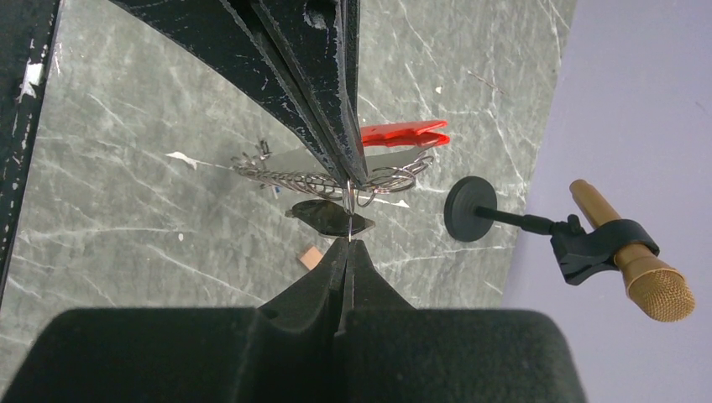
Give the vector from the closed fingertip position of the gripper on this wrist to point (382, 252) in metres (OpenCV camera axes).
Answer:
(0.035, 0.058, 0.388)

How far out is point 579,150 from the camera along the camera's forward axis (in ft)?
2.058

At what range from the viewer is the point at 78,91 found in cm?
33.2

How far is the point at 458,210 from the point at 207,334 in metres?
0.577

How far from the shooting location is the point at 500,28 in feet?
1.921

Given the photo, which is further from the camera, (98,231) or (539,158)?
(539,158)

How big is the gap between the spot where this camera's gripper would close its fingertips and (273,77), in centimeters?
7.5

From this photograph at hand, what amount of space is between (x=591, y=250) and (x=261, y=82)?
16.94 inches

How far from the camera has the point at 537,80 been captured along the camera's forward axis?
0.650 metres

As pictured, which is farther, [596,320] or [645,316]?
[596,320]

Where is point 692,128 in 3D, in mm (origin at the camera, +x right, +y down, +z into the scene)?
(460, -99, 503)

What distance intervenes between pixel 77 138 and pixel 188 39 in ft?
1.114

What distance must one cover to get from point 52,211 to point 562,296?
699 millimetres

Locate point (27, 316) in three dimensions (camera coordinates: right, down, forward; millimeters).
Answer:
(-315, 109, 339)

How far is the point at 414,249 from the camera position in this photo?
22.31 inches

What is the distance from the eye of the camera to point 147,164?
0.369m

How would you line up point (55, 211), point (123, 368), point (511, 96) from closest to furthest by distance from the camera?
point (123, 368) < point (55, 211) < point (511, 96)

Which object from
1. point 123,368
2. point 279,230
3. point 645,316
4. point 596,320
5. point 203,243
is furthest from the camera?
point 596,320

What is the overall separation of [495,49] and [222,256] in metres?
0.517

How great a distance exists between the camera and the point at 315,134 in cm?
12.0

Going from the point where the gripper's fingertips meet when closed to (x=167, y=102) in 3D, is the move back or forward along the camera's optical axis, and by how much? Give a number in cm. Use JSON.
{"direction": "forward", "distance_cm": 22.0}

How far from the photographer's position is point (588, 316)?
0.569 metres

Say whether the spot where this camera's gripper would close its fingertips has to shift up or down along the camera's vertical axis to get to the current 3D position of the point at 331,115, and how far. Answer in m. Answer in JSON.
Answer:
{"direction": "up", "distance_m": 0.045}

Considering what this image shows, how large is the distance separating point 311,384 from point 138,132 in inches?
15.08

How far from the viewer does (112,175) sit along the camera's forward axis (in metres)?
0.355

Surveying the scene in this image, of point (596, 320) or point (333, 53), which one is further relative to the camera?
point (596, 320)

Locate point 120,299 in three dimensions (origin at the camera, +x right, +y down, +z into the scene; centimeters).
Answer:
(-25.1, 10.3, 37.5)
